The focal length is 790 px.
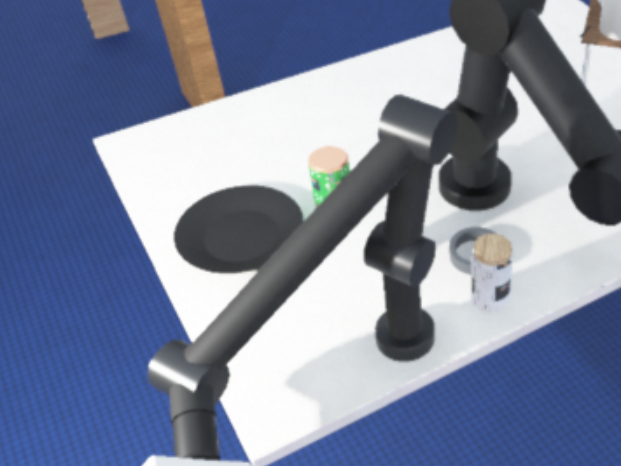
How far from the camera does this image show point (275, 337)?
1.309 metres

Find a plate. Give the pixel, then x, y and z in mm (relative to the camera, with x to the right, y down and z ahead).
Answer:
(235,228), at (-131, -7, 1499)

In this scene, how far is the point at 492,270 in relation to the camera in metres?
1.209

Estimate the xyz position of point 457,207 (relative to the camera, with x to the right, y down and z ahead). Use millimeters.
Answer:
(275, -49, 1468)

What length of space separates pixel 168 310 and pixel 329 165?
1.053 m

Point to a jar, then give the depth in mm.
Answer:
(492, 272), 1211 mm

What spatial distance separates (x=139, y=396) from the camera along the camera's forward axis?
7.001 ft

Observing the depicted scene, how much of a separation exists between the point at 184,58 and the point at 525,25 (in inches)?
69.71

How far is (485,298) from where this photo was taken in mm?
1259

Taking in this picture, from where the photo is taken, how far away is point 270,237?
4.828 ft

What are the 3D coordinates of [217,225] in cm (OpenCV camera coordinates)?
(-16.3, -1.3, 151.2)

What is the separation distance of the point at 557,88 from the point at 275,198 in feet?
1.912

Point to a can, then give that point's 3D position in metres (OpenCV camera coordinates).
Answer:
[326, 170], at (0.031, -0.109, 1.425)

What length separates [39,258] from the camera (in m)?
2.551

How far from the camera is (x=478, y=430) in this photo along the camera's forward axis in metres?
1.910

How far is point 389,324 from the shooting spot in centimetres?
122.1

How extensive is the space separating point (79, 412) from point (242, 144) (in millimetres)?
886
